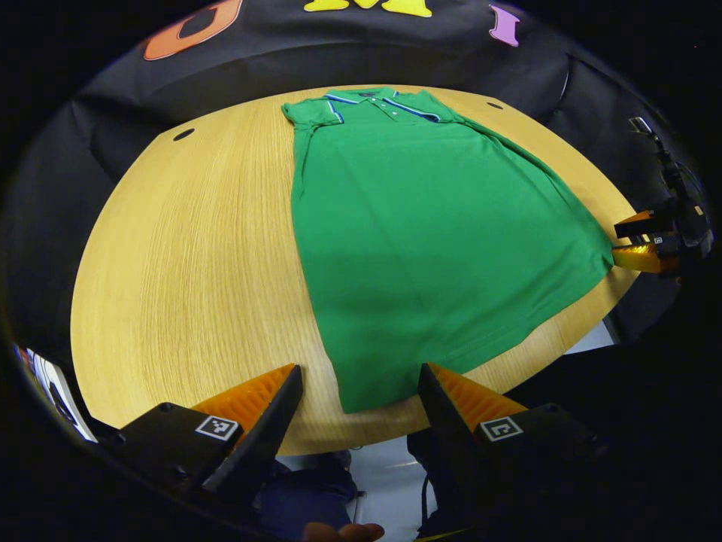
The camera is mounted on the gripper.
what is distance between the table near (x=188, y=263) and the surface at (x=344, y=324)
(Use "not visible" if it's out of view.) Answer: Around 6 in, point to point.
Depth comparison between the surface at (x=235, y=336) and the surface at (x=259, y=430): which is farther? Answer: The surface at (x=235, y=336) sits farther back.
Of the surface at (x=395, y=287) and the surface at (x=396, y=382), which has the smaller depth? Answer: The closer one is the surface at (x=396, y=382).
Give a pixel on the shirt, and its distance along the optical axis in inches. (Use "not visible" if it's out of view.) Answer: (x=429, y=241), 8 in
